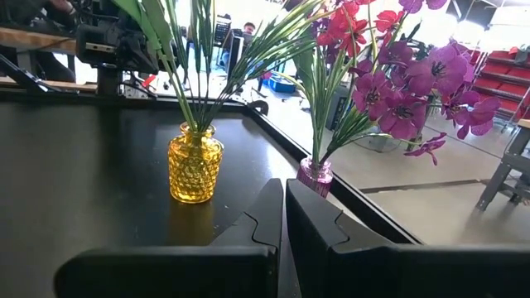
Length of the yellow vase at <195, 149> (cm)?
10 cm
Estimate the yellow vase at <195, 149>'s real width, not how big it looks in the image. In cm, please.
7 cm
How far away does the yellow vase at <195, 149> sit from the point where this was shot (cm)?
34 cm
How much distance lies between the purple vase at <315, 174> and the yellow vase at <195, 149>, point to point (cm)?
16 cm
